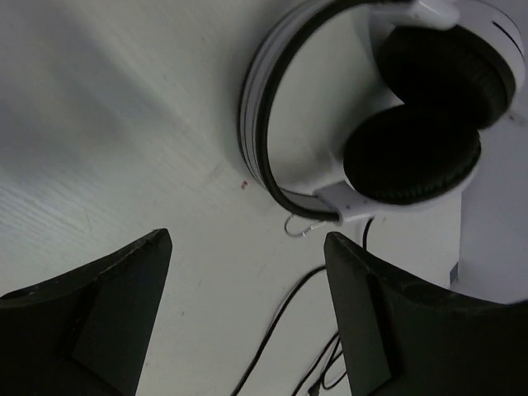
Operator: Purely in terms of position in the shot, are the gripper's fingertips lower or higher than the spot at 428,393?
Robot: Higher
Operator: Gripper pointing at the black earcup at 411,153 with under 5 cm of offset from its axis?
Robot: No
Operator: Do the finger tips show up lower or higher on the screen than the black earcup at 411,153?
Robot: Lower
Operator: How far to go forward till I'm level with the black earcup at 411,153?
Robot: 9.7 cm
